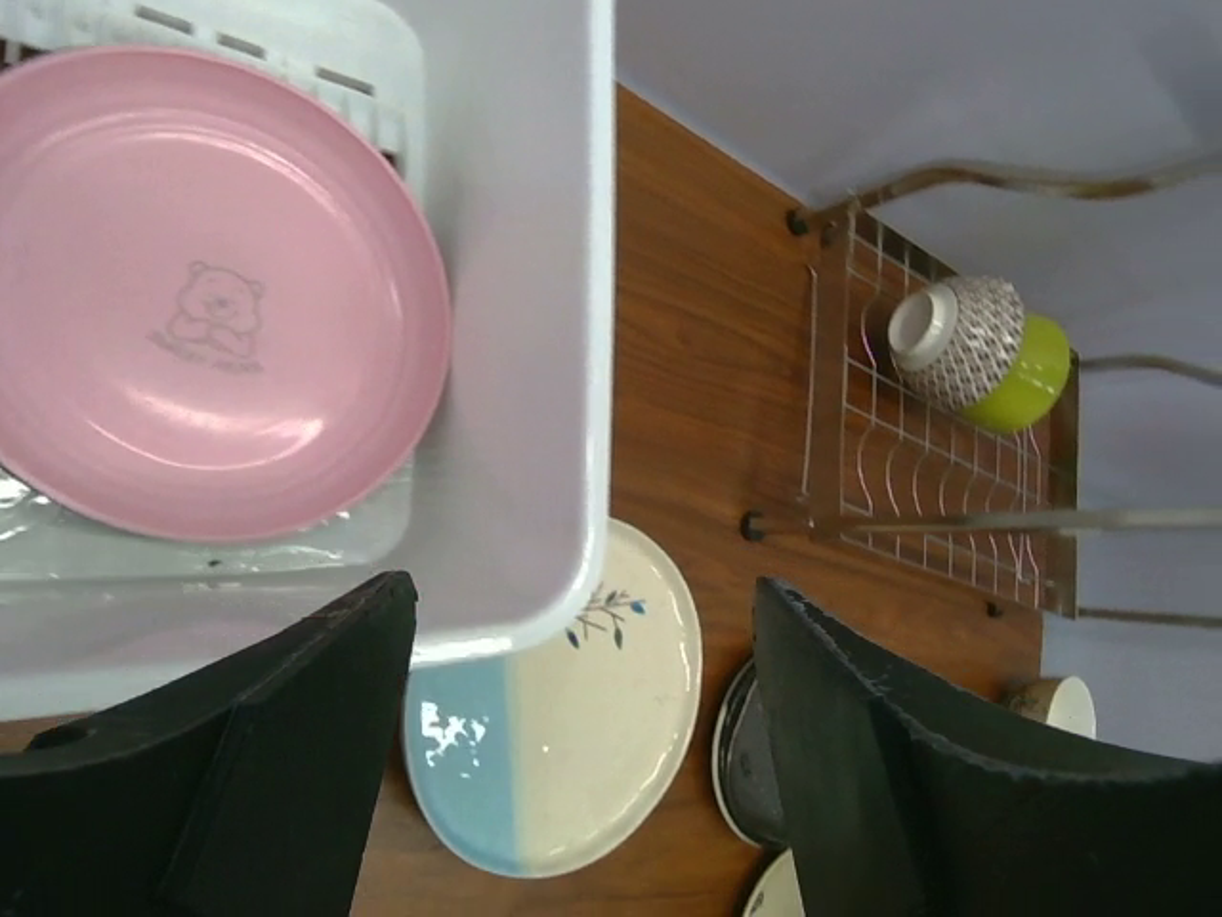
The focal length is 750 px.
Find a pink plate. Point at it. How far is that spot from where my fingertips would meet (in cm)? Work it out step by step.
Where the fingertips would meet: pixel (582, 588), depth ~ 14.8 cm
Pink plate: pixel (226, 306), depth ~ 32.4 cm
Ahead = object depth - fingertip depth = 32.4 - 14.8 = 17.6 cm
Right of the fingertips ~ -16.6 cm
Down from the fingertips ~ -9.4 cm
Total distance = sqrt(ahead**2 + right**2 + down**2) = sqrt(17.6**2 + (-16.6)**2 + (-9.4)**2) = 26.0 cm
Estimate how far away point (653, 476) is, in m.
0.52
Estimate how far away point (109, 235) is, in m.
0.30
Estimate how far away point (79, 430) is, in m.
0.29
